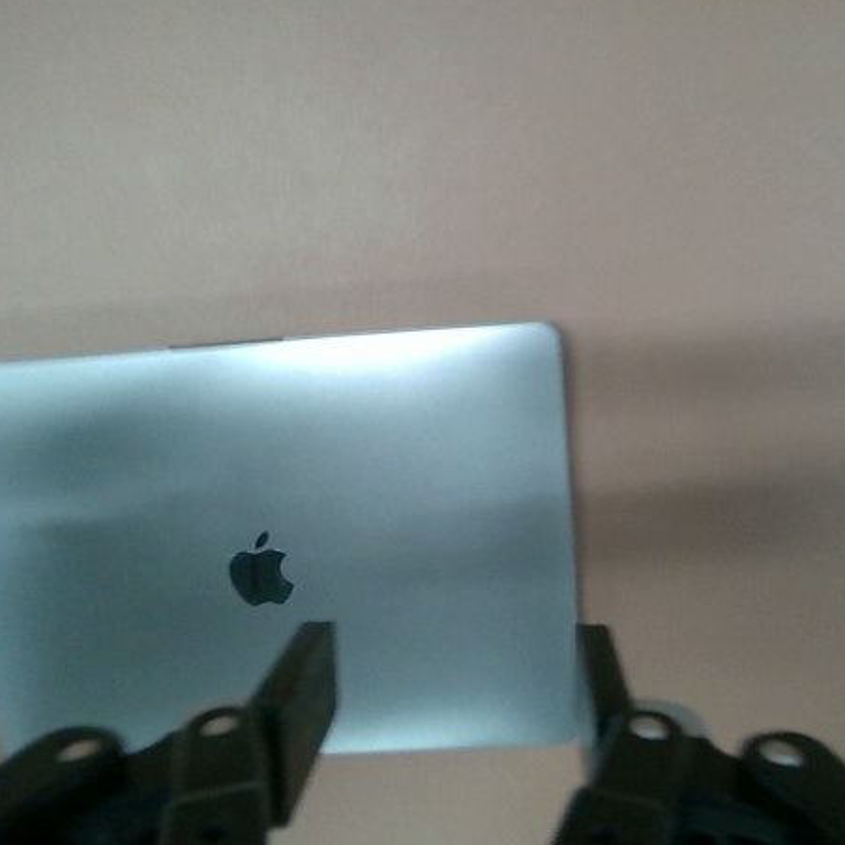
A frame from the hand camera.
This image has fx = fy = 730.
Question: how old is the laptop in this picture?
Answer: the photo doesn't show how old the laptop is, so i can't tell.

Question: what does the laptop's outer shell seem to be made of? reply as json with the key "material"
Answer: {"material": "metal"}

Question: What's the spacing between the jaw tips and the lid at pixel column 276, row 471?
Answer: Distance is 204 millimeters.

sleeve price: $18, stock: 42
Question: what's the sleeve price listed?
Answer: $18

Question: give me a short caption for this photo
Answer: robot gripper over a closed laptop

